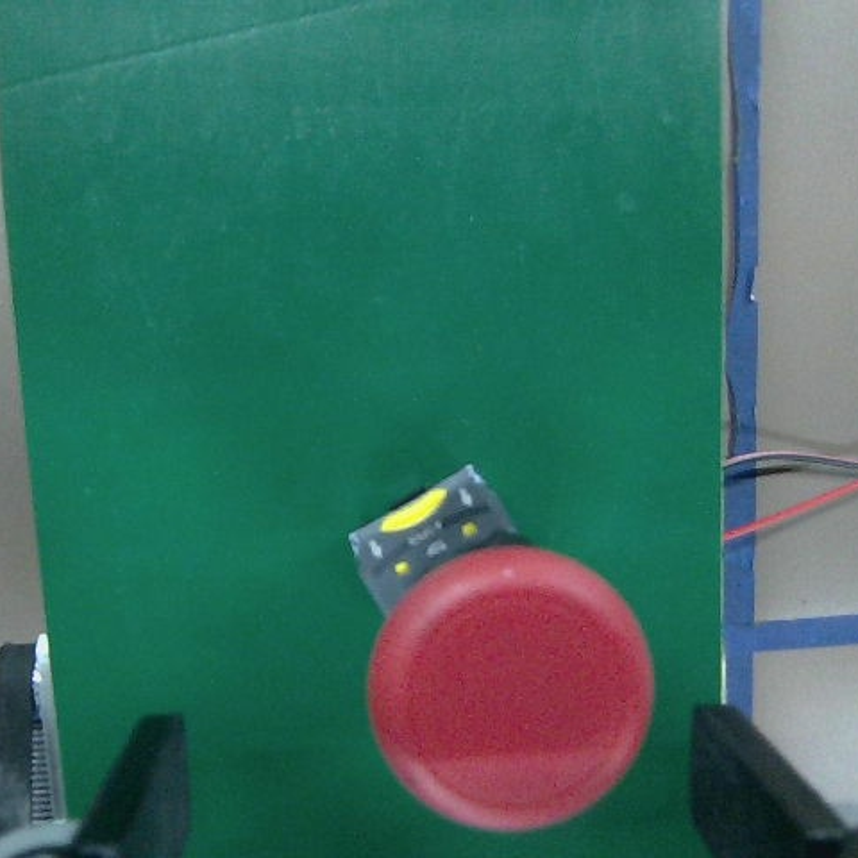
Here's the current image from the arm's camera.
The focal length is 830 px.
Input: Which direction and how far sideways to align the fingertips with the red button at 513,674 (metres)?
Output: 0.014 metres to the right
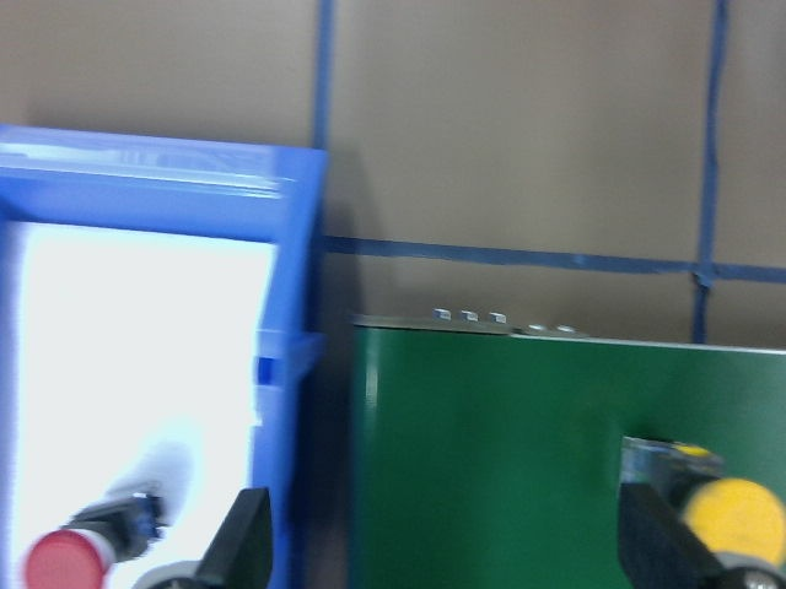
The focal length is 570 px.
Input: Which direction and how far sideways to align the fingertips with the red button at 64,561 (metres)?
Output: 0.161 metres to the left
